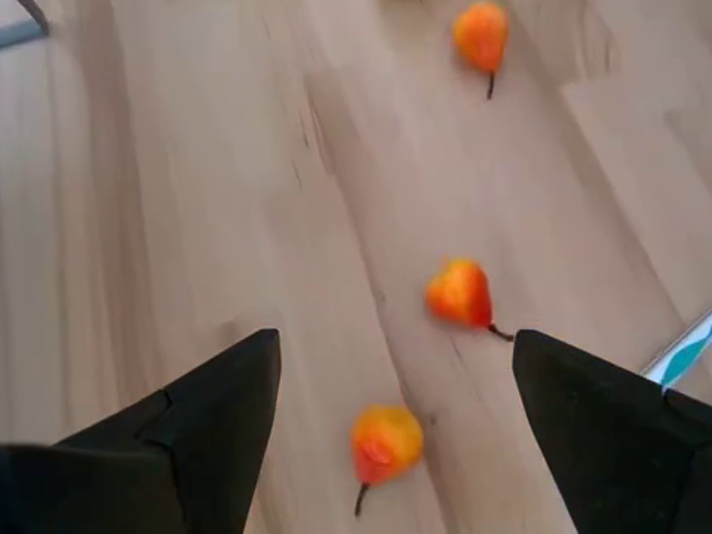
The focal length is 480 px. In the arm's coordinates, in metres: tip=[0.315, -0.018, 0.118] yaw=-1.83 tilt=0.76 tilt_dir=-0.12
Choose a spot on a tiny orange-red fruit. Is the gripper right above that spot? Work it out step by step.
Tiny orange-red fruit: at (387, 430)
Where the gripper would land: (414, 412)
Error right in the picture ≈ -0.011 m
Error up in the picture ≈ -0.008 m
Picture right, in the arm's axes = (cos(yaw), sin(yaw)) = (cos(-1.83), sin(-1.83)) = (-0.256, -0.967)
Picture up, in the arm's axes = (-sin(yaw), cos(yaw)) = (0.967, -0.256)
Move = error right · picture right + error up · picture up = -0.011 · (-0.256, -0.967) + (-0.008) · (0.967, -0.256) = (-0.005, 0.013) m
New position = tip + move = (0.315, -0.018) + (-0.005, 0.013) = (0.310, -0.005) m
Length of the move = √((-0.005)² + 0.013²) = 0.014 m
Lined up (within 0.02 m)? 0.014 < 0.02, so yes
